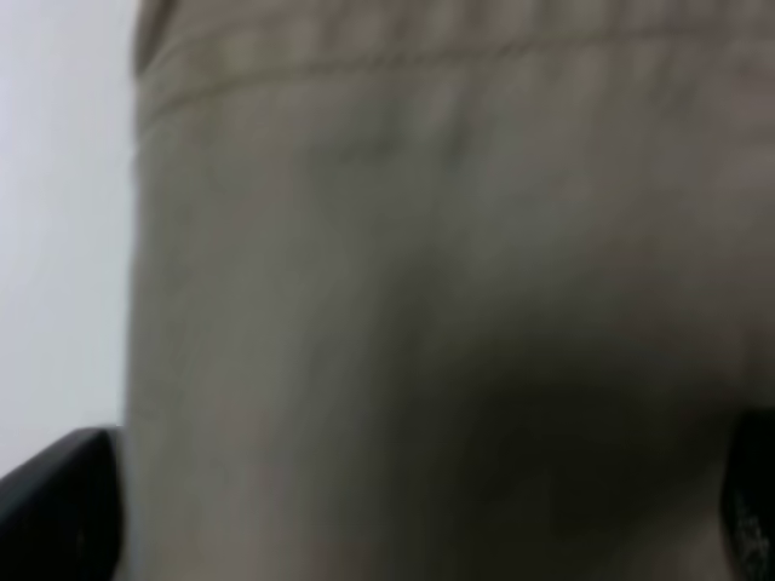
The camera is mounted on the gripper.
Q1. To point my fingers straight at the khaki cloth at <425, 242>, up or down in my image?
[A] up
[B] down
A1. [A] up

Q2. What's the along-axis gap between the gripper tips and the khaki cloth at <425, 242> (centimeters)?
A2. 2.5 centimeters.

